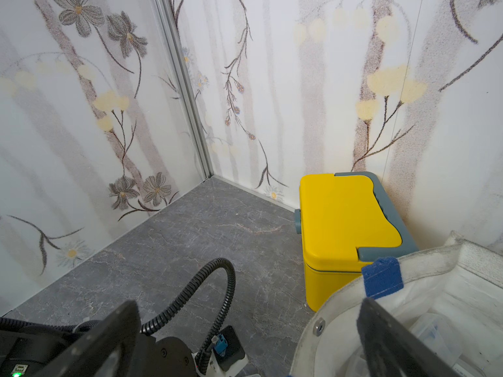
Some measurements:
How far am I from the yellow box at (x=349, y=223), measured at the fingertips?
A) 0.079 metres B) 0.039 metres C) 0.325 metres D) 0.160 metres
C)

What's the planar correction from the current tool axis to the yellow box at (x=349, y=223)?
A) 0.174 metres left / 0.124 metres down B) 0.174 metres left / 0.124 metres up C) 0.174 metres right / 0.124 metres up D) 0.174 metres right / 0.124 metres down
D)

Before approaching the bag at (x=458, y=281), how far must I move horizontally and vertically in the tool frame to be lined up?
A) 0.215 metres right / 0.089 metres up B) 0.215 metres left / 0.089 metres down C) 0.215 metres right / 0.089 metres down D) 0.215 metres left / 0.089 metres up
C)

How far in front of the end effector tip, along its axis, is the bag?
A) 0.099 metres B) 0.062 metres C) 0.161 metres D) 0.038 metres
A)

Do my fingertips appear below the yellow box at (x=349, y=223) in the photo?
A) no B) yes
B)

